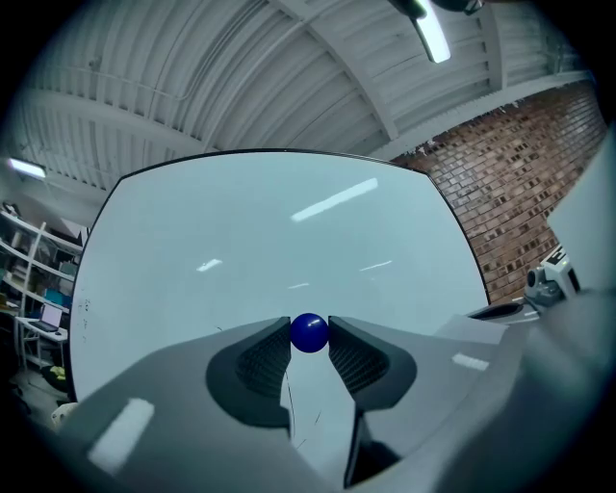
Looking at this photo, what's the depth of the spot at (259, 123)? Around 1.132m.
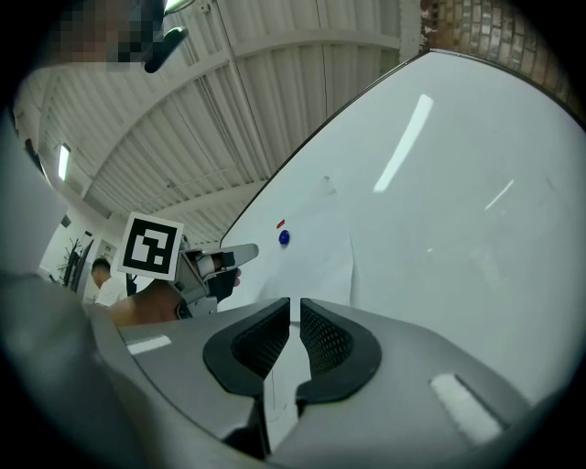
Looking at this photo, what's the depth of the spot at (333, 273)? Around 0.171m.
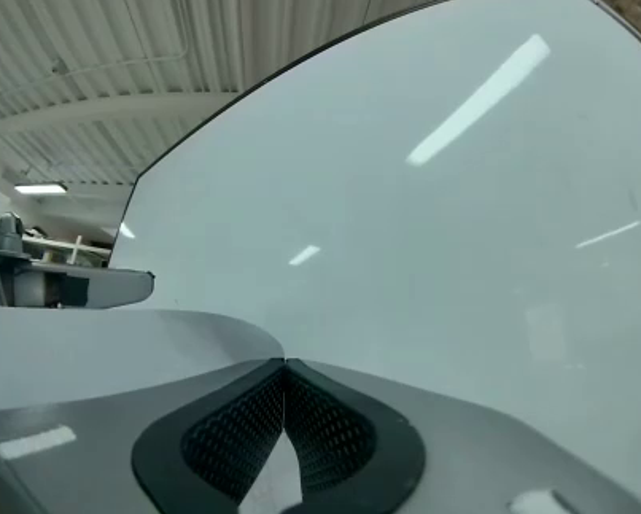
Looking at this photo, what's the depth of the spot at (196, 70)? Around 1.305m.
